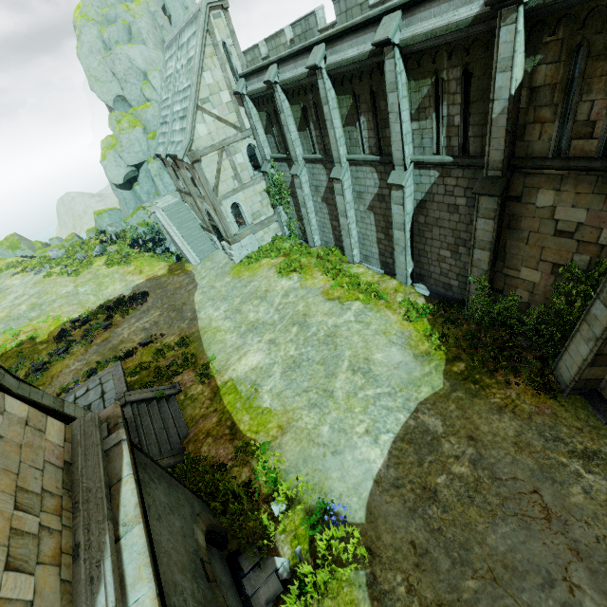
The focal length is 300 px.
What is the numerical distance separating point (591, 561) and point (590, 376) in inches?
176

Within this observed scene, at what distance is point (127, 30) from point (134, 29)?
583 mm

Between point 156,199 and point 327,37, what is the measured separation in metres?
23.4

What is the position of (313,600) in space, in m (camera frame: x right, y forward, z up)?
(0.23, 7.00, -6.85)

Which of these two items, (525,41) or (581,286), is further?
(581,286)

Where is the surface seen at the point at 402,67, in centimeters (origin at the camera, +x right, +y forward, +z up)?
(325, 995, 772)

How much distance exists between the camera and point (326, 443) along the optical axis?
382 inches

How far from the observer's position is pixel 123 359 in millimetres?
16828

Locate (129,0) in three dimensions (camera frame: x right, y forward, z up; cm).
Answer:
(-1916, 3341, 3335)

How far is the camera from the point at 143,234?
33.2 meters

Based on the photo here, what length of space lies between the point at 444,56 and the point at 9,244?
175 ft

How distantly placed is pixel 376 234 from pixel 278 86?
8.77 meters

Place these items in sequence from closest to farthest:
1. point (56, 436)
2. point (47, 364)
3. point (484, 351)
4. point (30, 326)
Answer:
point (56, 436)
point (484, 351)
point (47, 364)
point (30, 326)

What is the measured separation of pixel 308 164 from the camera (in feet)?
56.2

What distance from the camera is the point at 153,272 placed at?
2545 centimetres

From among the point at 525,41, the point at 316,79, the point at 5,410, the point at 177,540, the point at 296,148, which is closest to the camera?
the point at 5,410

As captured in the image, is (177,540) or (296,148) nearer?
(177,540)

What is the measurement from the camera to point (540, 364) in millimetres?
9852

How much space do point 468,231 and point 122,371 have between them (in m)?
16.1

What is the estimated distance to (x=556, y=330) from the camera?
33.2 ft

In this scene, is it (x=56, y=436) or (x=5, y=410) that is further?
(x=56, y=436)

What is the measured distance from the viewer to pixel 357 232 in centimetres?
1652

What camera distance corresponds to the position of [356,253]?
17.1 m
